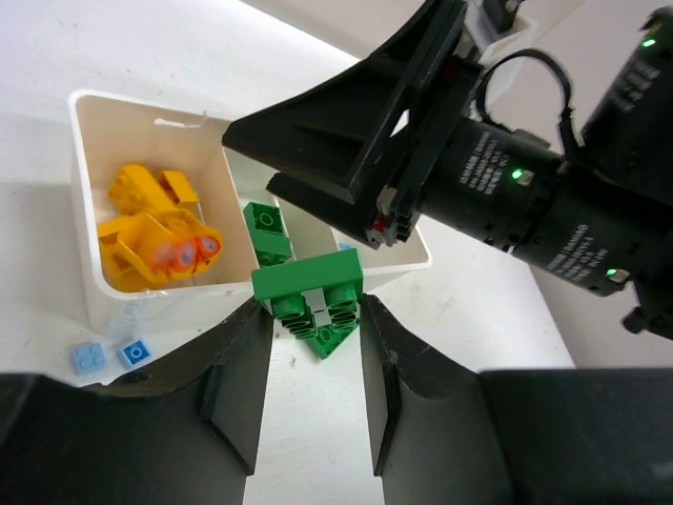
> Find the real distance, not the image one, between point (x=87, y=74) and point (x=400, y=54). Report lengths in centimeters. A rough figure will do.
~32 cm
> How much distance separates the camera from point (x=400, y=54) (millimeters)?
~187 mm
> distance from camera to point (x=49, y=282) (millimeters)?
~275 mm
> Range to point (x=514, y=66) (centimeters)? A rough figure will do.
~25 cm
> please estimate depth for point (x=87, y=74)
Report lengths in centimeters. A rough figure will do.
~37 cm
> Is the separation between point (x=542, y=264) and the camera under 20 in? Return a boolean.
true
